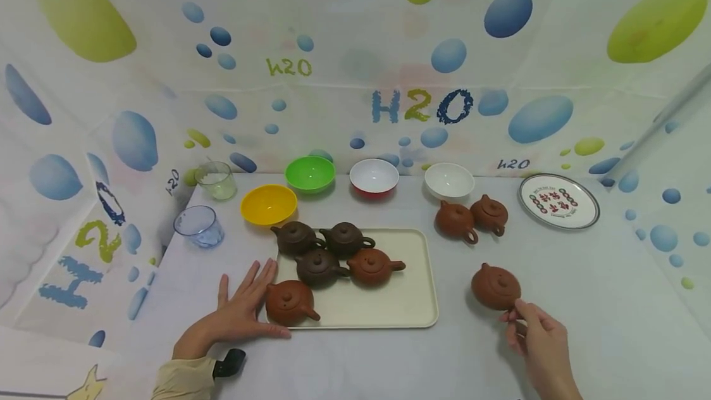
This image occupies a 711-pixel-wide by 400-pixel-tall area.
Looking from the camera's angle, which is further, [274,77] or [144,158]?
[144,158]

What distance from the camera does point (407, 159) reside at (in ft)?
2.37

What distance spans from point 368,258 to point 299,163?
0.29 metres

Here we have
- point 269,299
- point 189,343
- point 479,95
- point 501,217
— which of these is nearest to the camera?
point 189,343

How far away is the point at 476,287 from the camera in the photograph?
1.676 feet

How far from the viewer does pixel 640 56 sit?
48.4 cm

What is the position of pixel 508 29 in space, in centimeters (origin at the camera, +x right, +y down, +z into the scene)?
(24.0, -29.7, 46.5)

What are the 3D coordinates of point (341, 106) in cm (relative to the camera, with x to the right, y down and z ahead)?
(-2.7, -20.5, 60.0)

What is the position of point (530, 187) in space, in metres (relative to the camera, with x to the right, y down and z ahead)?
(0.429, -0.034, 0.728)

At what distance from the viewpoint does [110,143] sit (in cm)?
52.5

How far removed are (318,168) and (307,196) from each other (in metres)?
0.08

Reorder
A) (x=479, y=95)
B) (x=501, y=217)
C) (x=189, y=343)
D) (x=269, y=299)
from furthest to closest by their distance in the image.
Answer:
1. (x=501, y=217)
2. (x=479, y=95)
3. (x=269, y=299)
4. (x=189, y=343)

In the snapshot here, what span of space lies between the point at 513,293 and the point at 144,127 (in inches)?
29.89

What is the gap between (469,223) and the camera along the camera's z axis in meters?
0.61

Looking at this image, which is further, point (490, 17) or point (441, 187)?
point (441, 187)

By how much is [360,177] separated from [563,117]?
44.1cm

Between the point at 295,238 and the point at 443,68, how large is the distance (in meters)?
0.43

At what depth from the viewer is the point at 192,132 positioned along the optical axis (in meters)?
0.66

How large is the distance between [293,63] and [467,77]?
0.31 metres

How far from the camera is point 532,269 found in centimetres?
61.0

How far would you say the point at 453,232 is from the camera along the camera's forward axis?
2.053 ft

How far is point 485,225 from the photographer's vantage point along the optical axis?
63.3cm

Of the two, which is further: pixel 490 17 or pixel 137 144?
pixel 137 144
